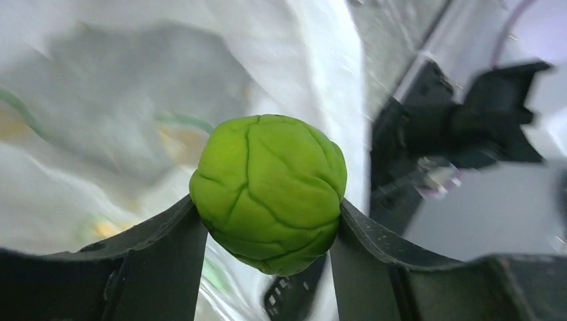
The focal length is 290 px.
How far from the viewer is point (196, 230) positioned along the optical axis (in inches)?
4.37

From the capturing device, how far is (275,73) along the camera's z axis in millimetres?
290

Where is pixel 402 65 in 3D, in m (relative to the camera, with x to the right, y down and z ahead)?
(0.155, -0.124, 0.369)

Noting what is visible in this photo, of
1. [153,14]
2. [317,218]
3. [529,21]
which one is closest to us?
[317,218]

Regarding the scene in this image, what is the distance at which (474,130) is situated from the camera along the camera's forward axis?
0.258 meters

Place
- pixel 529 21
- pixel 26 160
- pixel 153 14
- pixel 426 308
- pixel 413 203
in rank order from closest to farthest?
1. pixel 426 308
2. pixel 26 160
3. pixel 153 14
4. pixel 413 203
5. pixel 529 21

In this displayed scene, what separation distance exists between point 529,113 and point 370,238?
0.736 feet

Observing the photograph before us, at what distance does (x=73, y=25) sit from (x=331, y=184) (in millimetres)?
233

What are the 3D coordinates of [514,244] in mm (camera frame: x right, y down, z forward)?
(414, 147, 509)

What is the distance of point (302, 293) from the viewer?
0.313 meters

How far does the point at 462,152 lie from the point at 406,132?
0.258 feet

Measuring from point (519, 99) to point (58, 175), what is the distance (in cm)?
36.8

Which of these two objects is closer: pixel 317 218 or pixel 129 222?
pixel 317 218

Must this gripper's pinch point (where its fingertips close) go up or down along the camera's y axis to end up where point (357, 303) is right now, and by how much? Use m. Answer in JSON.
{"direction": "down", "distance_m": 0.023}

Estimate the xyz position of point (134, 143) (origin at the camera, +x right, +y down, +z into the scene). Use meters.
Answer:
(-0.122, -0.016, 0.236)

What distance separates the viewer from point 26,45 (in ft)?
0.667

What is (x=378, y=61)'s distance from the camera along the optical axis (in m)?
0.350

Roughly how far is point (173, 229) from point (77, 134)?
0.601 ft

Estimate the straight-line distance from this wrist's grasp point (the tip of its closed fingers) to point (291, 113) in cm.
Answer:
16.6

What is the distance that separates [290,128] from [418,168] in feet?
1.047

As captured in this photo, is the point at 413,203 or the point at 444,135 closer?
the point at 444,135

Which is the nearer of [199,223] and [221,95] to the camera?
[199,223]

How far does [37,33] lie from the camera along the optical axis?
0.675ft

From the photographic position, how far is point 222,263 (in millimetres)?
274

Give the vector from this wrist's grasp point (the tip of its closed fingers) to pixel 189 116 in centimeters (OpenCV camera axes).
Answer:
(-7.6, -5.8, 10.6)

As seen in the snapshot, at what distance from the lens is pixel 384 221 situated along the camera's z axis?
14.12 inches

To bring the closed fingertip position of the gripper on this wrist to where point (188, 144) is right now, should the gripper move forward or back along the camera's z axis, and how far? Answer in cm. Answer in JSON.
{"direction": "forward", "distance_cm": 10.6}
